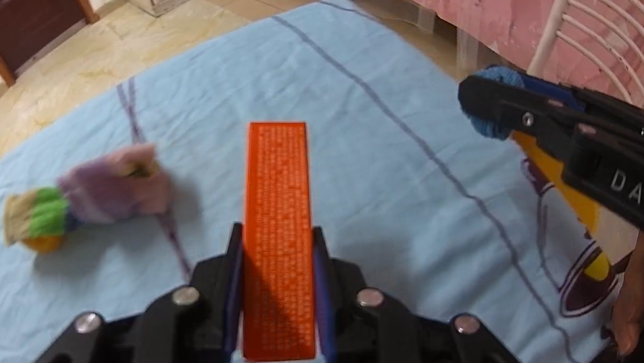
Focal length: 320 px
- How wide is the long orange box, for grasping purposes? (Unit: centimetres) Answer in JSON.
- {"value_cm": 2.3}
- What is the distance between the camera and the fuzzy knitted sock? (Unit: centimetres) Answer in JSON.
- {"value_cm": 16.4}
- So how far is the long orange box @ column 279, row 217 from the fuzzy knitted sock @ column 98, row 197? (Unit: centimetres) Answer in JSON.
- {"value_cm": 11.6}
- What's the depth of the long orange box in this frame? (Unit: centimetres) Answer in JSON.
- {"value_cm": 11.0}
